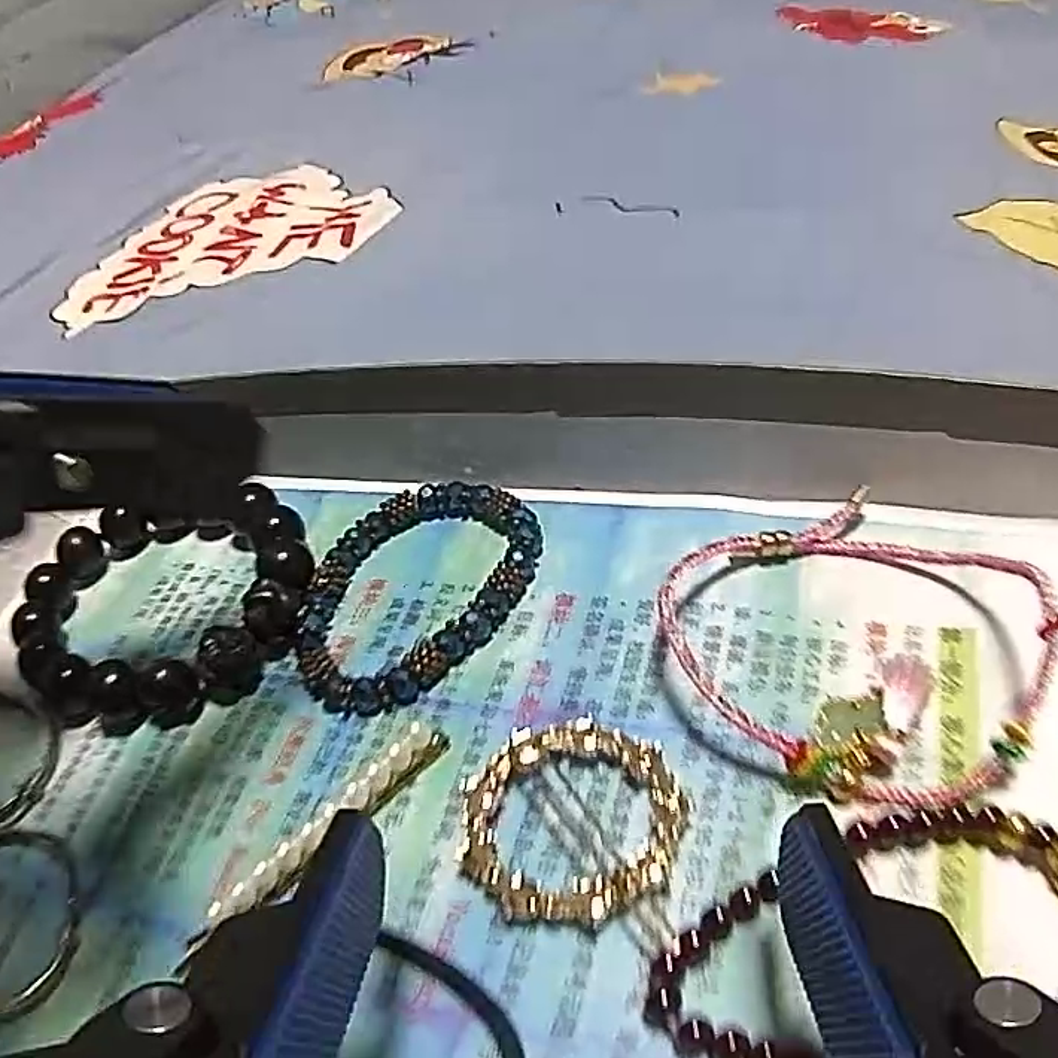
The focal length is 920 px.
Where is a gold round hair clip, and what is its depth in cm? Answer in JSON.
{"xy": [613, 891], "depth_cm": 14.8}
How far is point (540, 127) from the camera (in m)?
0.423
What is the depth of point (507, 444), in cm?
21.8
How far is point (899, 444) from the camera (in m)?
0.191
